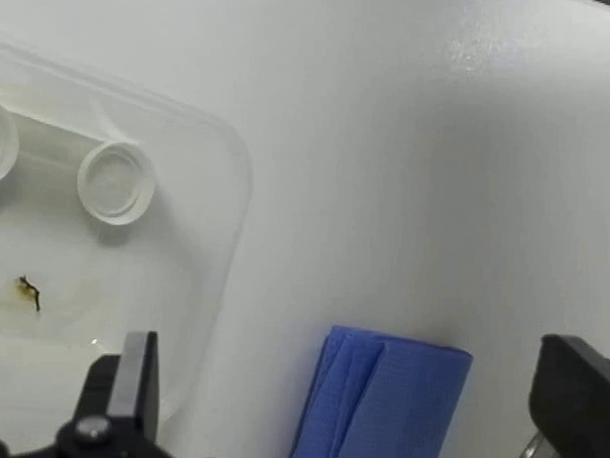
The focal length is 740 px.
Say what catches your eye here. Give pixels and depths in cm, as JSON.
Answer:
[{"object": "cloth", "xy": [392, 425], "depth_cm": 40.9}]

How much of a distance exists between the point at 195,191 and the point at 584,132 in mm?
294

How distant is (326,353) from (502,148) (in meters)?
0.166

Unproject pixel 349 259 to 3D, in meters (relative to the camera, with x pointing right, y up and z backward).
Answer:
(0.022, -0.016, -0.383)

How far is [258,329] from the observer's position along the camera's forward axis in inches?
13.87

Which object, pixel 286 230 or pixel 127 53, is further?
pixel 286 230

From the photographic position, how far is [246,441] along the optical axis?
36.0 cm

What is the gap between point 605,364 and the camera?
149 mm

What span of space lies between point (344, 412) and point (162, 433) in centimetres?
10.3

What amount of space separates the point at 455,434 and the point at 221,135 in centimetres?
26.0

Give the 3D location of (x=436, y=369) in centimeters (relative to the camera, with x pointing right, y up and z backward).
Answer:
(7.3, -8.0, -42.6)

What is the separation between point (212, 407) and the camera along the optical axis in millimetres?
342

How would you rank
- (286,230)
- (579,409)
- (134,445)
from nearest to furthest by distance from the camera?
(134,445), (579,409), (286,230)

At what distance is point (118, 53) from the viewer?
28.3cm

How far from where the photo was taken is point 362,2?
360mm

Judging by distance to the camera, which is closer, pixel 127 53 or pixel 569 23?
pixel 127 53

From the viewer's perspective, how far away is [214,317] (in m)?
0.334

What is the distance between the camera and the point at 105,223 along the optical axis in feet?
0.952
